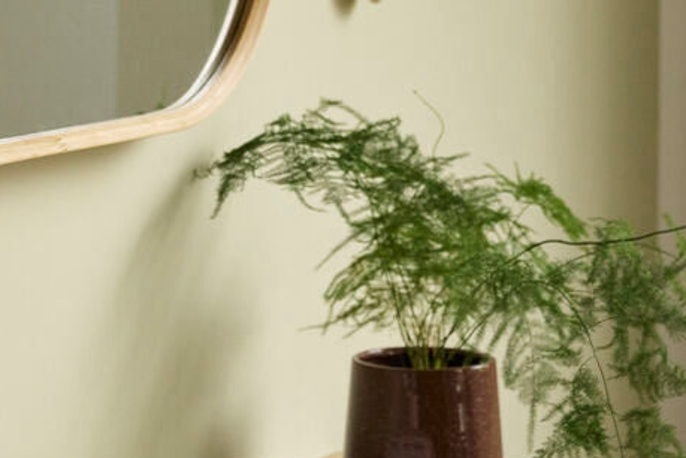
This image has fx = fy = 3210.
I'm checking: the dark brown ceramic pot at (425, 416) further than 1 m from the camera? Return a boolean.
true

I'm checking: point (124, 265) further than 1 m from the camera? Return a boolean.
true

I'm checking: point (56, 356) further than 2 m from the camera? Return a boolean.
true

I'm checking: point (408, 400) further than 1.5 m from the camera? Return a boolean.
true

I'm checking: point (295, 288) further than 7.2 m from the camera? Return a boolean.
false

Using depth, how far is point (124, 265) from the dark brown ceramic pot at (425, 416), in meters? A rough figure will do.
0.3

Work out how far point (295, 288) is from point (408, 400). Use meters. A rough figure will do.
0.3

